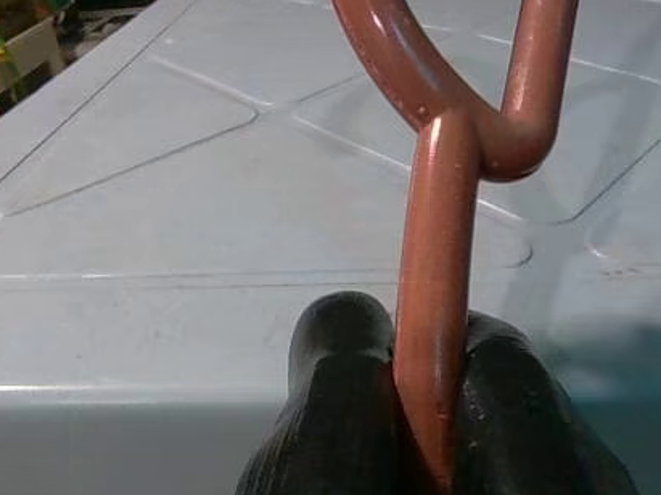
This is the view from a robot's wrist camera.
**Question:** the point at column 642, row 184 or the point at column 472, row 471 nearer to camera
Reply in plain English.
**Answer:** The point at column 472, row 471 is nearer the lens.

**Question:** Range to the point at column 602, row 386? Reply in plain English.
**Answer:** Around 127 millimeters.

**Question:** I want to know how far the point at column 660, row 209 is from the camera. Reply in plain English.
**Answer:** It's roughly 187 millimeters from the lens.

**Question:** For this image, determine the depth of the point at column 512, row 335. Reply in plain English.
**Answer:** Somewhere near 77 millimeters.

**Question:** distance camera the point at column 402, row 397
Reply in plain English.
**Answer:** Somewhere near 73 millimeters.

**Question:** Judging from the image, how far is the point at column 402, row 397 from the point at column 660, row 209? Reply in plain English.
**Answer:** About 148 millimeters.

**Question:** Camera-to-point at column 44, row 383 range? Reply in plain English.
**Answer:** It's about 138 millimeters away.

